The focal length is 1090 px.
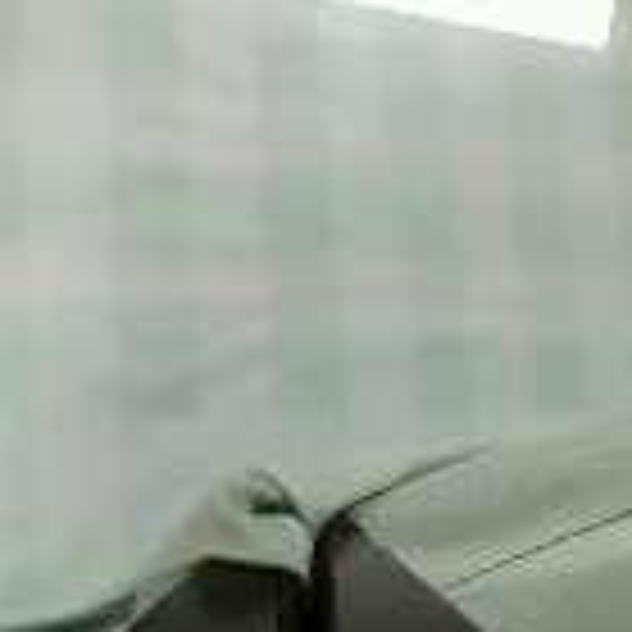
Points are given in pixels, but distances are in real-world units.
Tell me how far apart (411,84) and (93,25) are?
0.176 metres

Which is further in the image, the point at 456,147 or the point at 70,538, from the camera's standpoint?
the point at 456,147

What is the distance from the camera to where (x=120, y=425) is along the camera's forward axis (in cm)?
48.2

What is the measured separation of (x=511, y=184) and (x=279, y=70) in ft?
0.485

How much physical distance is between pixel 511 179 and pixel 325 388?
17.6 centimetres

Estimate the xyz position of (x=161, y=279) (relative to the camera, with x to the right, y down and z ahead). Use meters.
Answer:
(-0.072, -0.017, 0.509)

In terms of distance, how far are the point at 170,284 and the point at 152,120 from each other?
0.081 m

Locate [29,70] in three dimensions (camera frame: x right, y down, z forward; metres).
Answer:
(-0.130, -0.112, 0.505)

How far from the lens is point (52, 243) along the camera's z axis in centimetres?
48.9

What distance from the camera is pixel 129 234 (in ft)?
1.664

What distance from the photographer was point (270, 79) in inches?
22.12

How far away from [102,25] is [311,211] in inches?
5.26

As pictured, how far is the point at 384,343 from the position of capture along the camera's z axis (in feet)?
1.821

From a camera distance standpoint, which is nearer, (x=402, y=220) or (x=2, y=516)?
(x=2, y=516)

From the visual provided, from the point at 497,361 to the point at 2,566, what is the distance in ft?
0.912

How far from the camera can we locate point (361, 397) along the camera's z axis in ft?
1.776

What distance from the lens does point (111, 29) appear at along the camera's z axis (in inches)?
20.80

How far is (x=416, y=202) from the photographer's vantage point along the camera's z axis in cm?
58.5

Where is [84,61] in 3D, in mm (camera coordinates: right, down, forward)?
(-108, -119, 518)

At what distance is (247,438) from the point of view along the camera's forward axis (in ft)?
1.666

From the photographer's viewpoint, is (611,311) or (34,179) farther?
(611,311)
